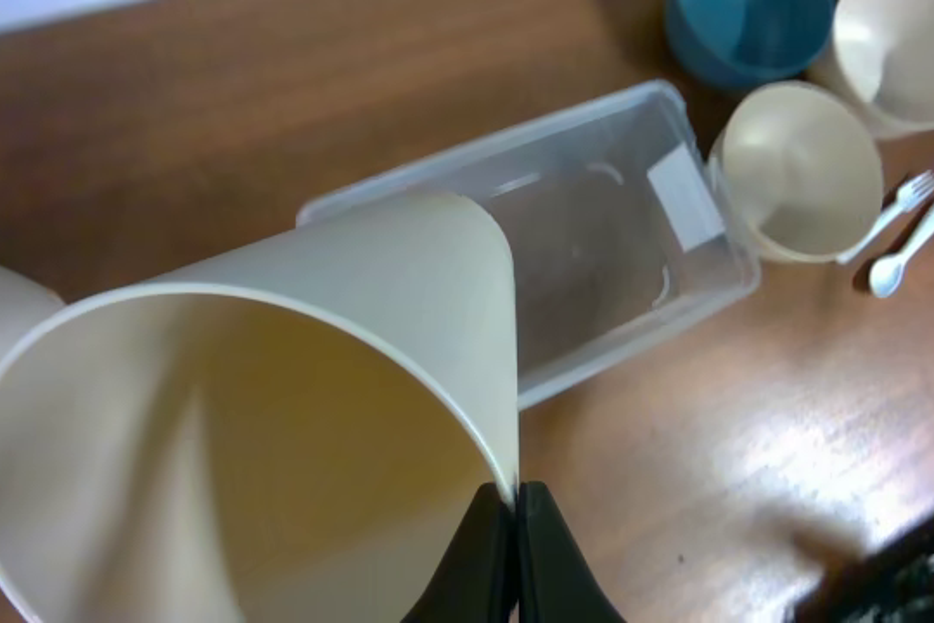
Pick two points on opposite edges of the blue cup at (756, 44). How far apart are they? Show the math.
Actual size ≈ 15.1 cm
Edge pixels: (670, 44), (824, 44)
Apparent size = 824 − 670 = 154 px
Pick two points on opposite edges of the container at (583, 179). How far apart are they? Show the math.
Actual size ≈ 18.6 cm
Edge pixels: (480, 139), (589, 374)
Apparent size = √((589 − 480)² + (374 − 139)²) = 259 px
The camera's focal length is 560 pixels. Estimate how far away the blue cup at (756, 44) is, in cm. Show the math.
Distance from the camera = focal length × actual size ÷ apparent size = 560 × 15.1 ÷ 154 = 54.9 cm
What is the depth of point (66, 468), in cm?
10.1
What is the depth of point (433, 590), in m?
0.061
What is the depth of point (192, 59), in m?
0.467
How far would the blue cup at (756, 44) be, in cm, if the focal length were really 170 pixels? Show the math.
Distance from the camera = focal length × actual size ÷ apparent size = 170 × 15.1 ÷ 154 = 16.7 cm
